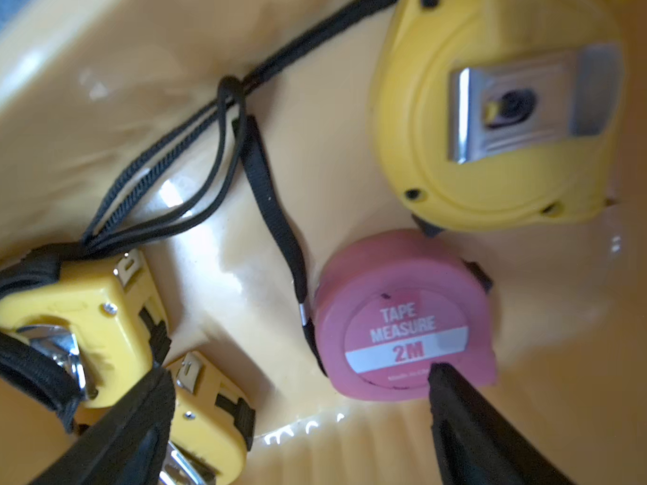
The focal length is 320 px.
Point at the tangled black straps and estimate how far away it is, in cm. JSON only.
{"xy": [166, 167], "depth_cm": 10.4}
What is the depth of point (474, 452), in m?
0.072
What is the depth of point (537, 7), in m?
0.065
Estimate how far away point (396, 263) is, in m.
0.100
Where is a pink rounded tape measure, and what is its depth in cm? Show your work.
Location: (404, 321)
Endpoints: (314, 324), (490, 305)
Apparent size = sqrt((490 - 314)^2 + (324 - 305)^2) = 177 px
True size: about 5.7 cm
Distance from the camera = focal length * true size / apparent size = 320 * 5.7 / 177 = 10.3 cm
